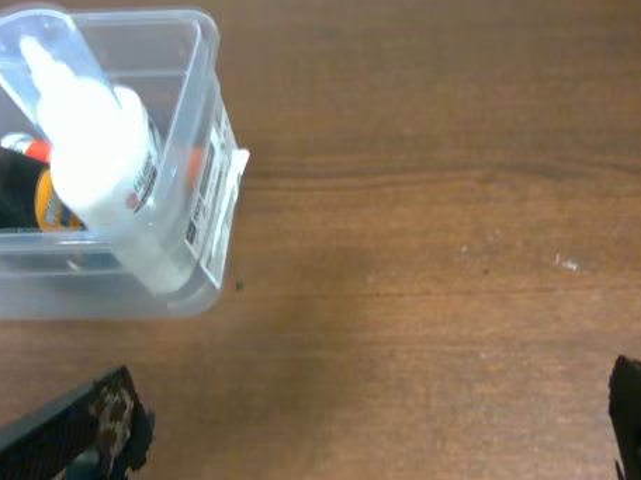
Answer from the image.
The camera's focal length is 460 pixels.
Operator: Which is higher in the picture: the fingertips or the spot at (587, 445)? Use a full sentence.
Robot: The fingertips are higher in the picture.
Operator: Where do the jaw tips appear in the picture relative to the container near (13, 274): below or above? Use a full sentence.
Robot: The jaw tips appear below the container near (13, 274) in the picture.
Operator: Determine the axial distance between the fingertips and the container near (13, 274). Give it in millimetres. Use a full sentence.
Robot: The fingertips would draw even with the container near (13, 274) after a forward move of 103 millimetres.
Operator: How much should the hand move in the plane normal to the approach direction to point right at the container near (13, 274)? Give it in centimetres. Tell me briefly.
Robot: It's 15.4 centimetres left and 3.3 centimetres down.
